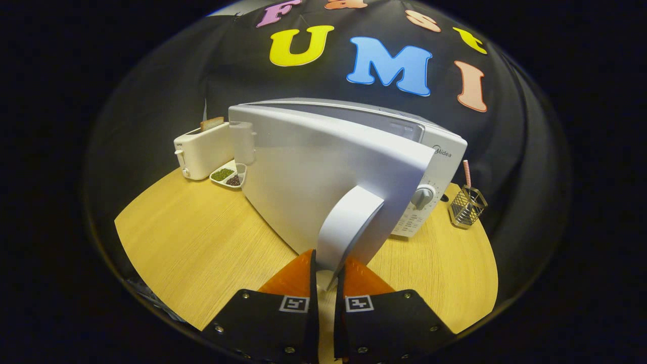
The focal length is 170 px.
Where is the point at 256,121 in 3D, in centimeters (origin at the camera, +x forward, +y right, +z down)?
(17.2, -8.6, -9.3)

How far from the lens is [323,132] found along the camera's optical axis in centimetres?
11.1

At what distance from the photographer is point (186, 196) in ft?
1.164

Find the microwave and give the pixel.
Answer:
(430, 151)

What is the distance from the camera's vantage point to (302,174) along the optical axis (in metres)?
0.146

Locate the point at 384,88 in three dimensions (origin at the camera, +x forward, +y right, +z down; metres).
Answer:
(0.512, 0.222, -0.450)

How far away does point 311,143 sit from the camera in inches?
4.86

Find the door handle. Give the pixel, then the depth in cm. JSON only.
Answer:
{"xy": [348, 227], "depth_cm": 9.4}

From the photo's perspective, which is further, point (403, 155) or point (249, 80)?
point (249, 80)

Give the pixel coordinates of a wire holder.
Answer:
(467, 206)

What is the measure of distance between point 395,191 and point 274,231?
10.65 inches

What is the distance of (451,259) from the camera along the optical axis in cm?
25.8

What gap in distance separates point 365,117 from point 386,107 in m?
0.469

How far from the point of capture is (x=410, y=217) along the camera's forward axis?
271 mm

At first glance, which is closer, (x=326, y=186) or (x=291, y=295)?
(x=291, y=295)

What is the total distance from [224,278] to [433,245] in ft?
1.387

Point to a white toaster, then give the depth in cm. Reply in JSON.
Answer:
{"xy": [202, 148], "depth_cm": 39.5}

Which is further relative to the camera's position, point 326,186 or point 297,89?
point 297,89

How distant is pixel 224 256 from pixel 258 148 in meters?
0.225

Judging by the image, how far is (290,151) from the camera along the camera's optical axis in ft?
0.477

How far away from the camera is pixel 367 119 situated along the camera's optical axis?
0.209m
